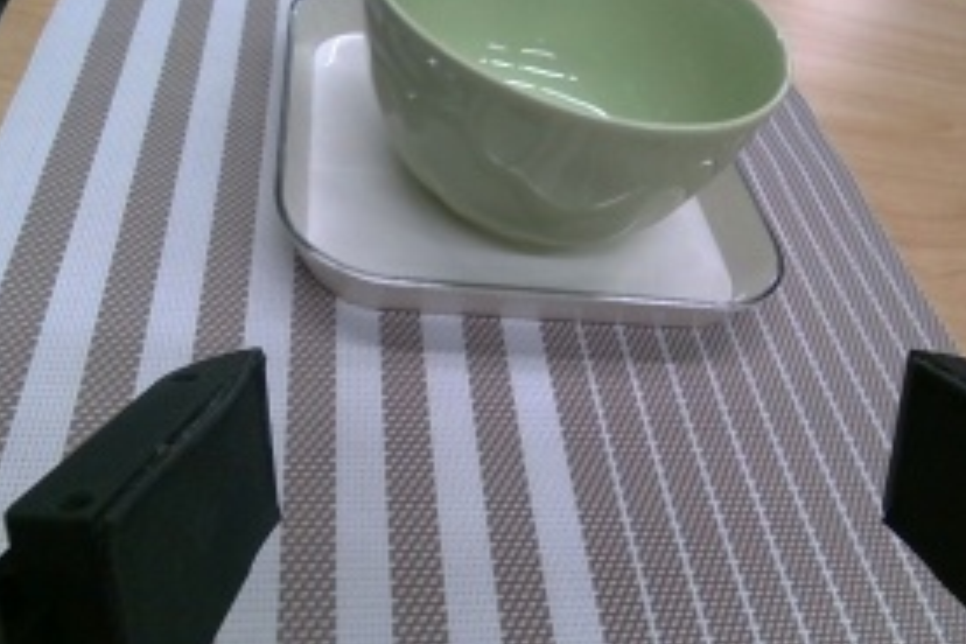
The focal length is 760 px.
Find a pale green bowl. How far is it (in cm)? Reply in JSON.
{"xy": [579, 57], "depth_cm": 26.2}
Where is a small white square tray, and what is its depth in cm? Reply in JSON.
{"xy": [393, 250], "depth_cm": 21.8}
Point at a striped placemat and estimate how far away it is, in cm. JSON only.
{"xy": [589, 575], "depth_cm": 17.2}
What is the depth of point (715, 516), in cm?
19.0
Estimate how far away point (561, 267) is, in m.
0.230
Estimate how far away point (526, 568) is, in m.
0.169
